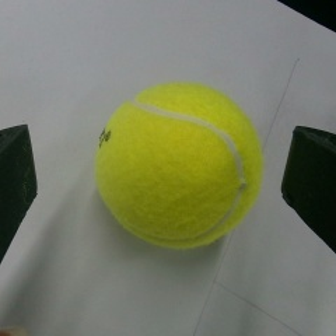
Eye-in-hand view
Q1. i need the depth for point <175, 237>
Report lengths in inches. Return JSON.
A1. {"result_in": 4.2}

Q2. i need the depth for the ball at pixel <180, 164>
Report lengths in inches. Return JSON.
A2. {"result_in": 3.7}

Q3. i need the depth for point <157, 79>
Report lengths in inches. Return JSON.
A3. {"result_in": 7.5}

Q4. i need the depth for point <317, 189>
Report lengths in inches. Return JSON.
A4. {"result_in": 3.5}

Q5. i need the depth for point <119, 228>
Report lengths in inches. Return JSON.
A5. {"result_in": 5.6}

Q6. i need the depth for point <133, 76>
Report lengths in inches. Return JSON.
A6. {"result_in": 7.3}

